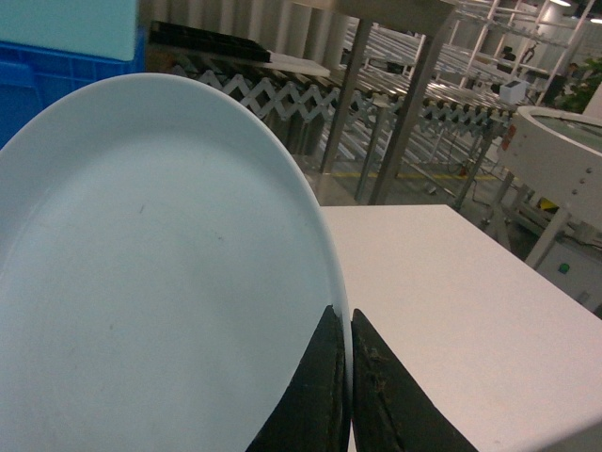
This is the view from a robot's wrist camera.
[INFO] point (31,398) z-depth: 0.14 m
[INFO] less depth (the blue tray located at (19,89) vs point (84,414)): point (84,414)
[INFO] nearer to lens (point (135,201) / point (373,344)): point (373,344)
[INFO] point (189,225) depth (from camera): 0.13 m
